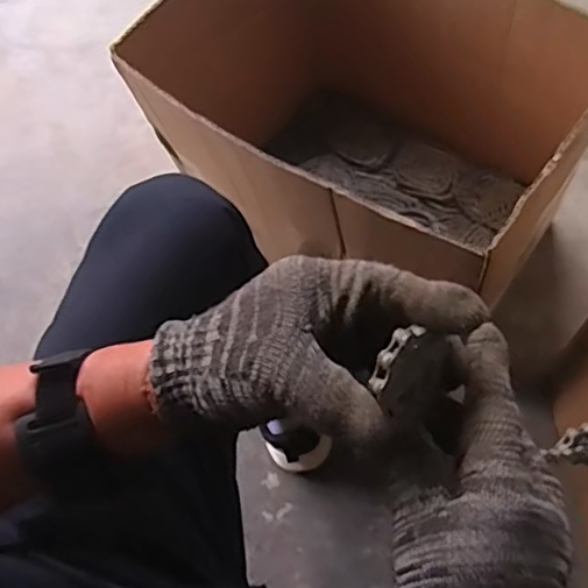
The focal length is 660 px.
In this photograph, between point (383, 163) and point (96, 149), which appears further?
point (96, 149)

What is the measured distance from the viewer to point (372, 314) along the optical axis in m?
0.316

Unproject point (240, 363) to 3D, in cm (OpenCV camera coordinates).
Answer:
(-2.4, 3.2, 30.9)

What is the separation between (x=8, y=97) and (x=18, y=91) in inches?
0.75

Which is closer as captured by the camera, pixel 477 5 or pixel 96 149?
pixel 477 5

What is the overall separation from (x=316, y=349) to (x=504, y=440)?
99 millimetres

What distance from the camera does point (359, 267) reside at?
0.324 m

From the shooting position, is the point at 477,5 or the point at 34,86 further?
the point at 34,86

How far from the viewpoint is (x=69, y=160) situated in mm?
1140

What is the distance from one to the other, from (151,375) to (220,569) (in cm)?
25.9

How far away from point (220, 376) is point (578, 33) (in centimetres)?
55.1

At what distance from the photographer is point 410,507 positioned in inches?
12.60

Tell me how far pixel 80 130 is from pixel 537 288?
815mm

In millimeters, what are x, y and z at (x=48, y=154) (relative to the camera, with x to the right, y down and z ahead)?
(-416, -239, 1146)

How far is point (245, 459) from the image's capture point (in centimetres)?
91.1

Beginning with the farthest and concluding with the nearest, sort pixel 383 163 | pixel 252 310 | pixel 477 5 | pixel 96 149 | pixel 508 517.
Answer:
pixel 96 149 > pixel 383 163 > pixel 477 5 > pixel 252 310 > pixel 508 517

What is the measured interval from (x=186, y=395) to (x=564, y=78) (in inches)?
22.41

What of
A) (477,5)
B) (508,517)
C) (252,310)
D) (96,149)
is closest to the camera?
(508,517)

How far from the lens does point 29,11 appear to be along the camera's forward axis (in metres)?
1.276

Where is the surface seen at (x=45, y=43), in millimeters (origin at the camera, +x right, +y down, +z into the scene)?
(-461, -469, 1249)

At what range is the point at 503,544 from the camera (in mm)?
286

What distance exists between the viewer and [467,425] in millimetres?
318

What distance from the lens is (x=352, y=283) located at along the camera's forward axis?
1.049 ft
